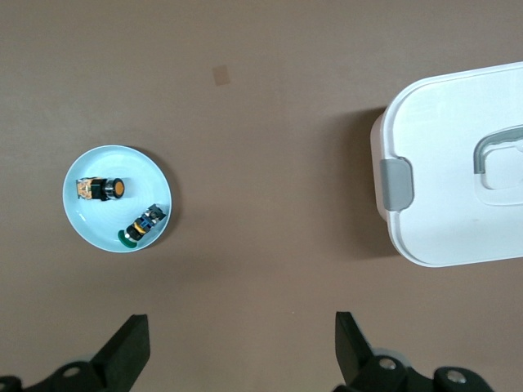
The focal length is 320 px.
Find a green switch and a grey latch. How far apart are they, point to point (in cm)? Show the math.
Green switch: pixel (140, 228), depth ≈ 51.6 cm
Grey latch: pixel (398, 183), depth ≈ 38.2 cm
Offset across the image ≈ 37.1 cm
Depth offset = 51.6 - 38.2 = 13.4 cm
Total distance = √(offset across the image² + depth offset²) = √(37.1² + 13.4²) = 39.4 cm
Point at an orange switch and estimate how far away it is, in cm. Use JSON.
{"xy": [101, 188], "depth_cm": 51.7}
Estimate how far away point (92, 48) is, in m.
0.509
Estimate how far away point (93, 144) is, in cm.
53.6
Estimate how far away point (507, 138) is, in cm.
37.1
